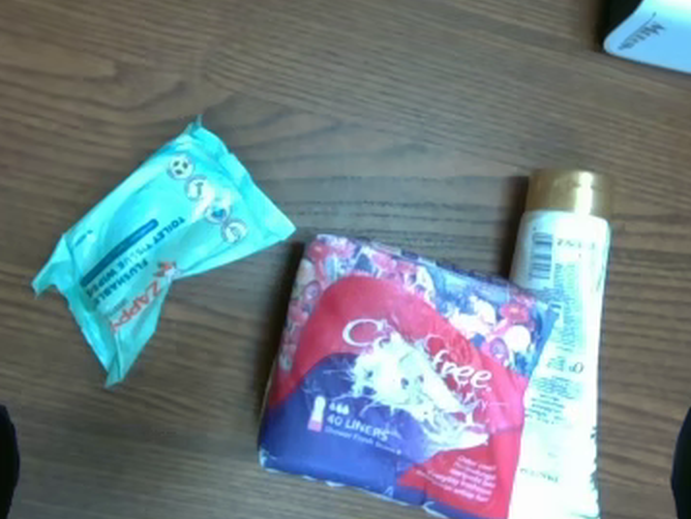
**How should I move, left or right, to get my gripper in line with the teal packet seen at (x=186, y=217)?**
left

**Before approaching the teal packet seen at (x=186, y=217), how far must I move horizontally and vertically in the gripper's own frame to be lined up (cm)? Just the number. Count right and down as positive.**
-7.6, 7.3

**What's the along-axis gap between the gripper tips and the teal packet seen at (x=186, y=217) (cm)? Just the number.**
22.5

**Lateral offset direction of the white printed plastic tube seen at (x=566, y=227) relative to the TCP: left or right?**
right

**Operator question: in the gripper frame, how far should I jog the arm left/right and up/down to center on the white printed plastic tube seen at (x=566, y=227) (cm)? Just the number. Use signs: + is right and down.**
12.7, 8.2

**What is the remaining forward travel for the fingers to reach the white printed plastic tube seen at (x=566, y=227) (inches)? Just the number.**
9.2

